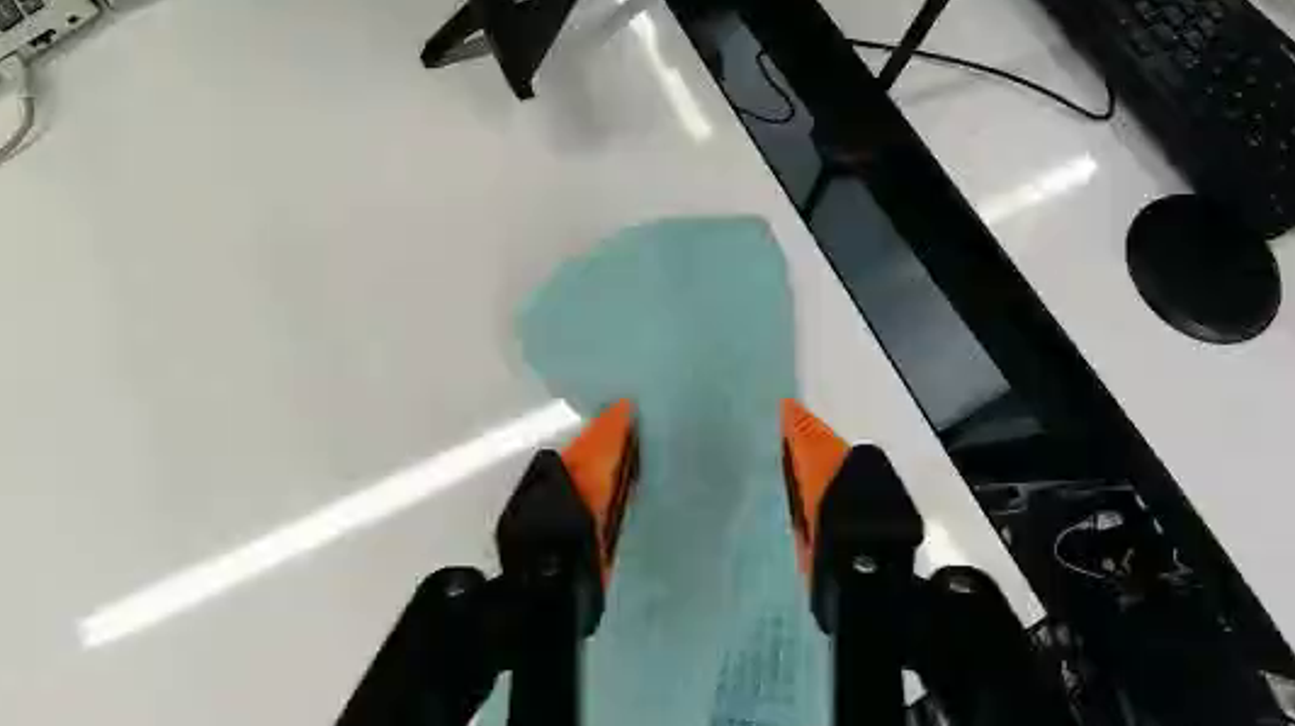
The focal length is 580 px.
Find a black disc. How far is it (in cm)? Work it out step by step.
Location: (1203, 270)
Edge pixels: (1133, 226), (1271, 317)
Apparent size = √((1271 − 1133)² + (317 − 226)²) = 165 px
Real size ≈ 8.9 cm
Depth = focal length × real size / apparent size = 580 × 8.9 / 165 = 31.3 cm
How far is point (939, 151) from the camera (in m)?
0.344
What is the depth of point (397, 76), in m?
0.352
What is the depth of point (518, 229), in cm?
32.6
